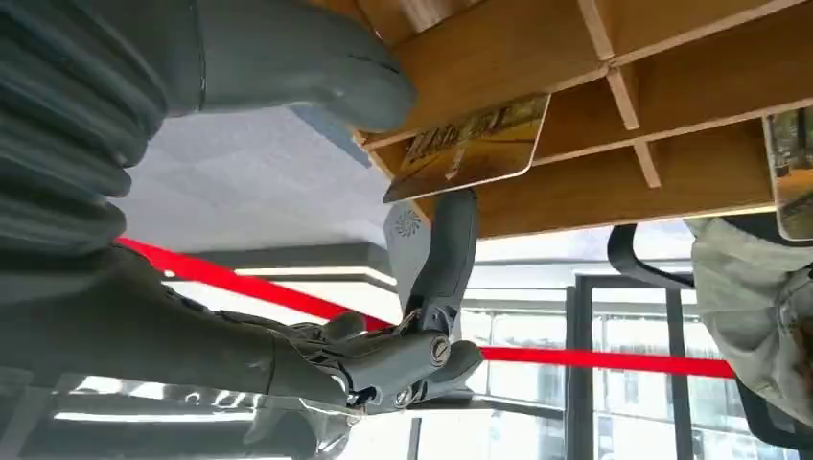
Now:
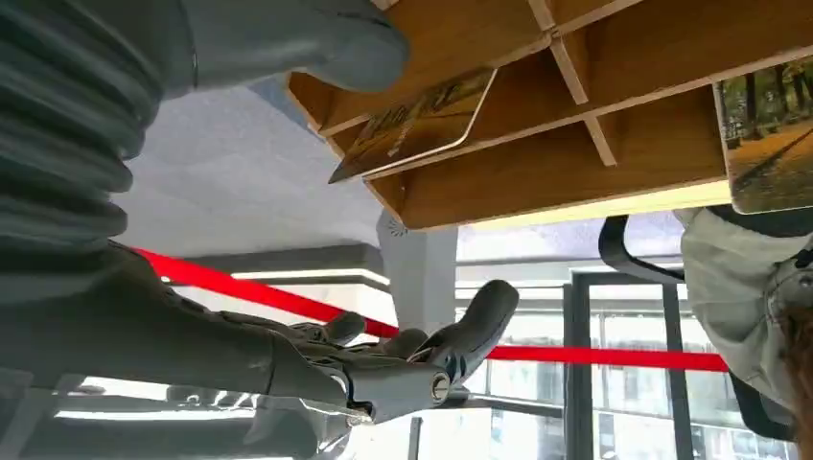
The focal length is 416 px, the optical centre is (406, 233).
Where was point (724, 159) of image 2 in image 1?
[772, 186]
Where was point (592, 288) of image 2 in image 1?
[595, 291]
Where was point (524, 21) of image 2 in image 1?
[583, 49]
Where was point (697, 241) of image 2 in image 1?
[708, 249]
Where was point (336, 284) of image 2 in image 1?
[338, 281]
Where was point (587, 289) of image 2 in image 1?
[590, 292]
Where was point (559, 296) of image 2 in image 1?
[562, 298]
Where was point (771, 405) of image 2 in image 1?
[777, 413]
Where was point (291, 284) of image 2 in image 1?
[294, 281]
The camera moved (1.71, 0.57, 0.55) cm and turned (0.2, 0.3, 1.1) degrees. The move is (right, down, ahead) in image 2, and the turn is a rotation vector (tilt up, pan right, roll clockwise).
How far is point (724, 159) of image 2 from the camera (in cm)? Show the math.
Match in image 1: (772, 186)
Lens distortion: small
With the camera's turn undone = (772, 186) rotated by (-0.2, -0.3, -1.1) degrees = (767, 181)
Parallax in x = 767 - 724 = 43 px
Pixels from centre = 767 - 406 = 361 px
Depth = (focal length * move right - pixels from centre * move ahead) / parallax = (416 * 1.71 - 361 * 0.55) / 43 = (711.36 - 198.55) / 43 = 512.81 / 43 = 11.9 cm
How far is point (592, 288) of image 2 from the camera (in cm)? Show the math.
Match in image 1: (595, 291)
Lens distortion: small
With the camera's turn undone = (595, 291) rotated by (-0.2, -0.3, -1.1) degrees = (594, 289)
Parallax in x = 594 - 592 = 2 px, too small to triangulate
Estimated depth ~ 313.4 cm
